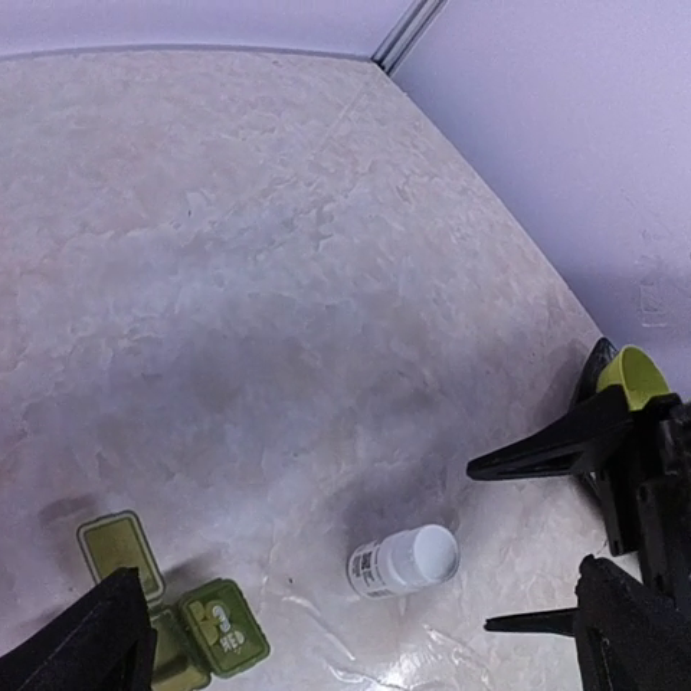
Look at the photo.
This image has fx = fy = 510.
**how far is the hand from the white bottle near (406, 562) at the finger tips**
Looks like 13.9 centimeters.

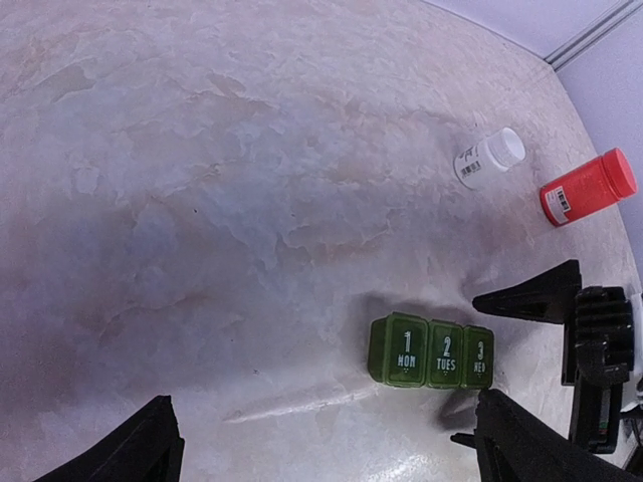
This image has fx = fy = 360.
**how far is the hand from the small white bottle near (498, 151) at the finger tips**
Looks like 23.9 centimeters.

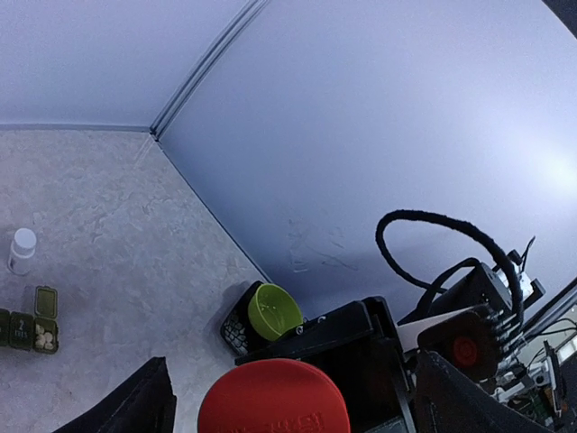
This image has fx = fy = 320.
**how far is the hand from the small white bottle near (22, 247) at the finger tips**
Looks like 35.1 centimeters.

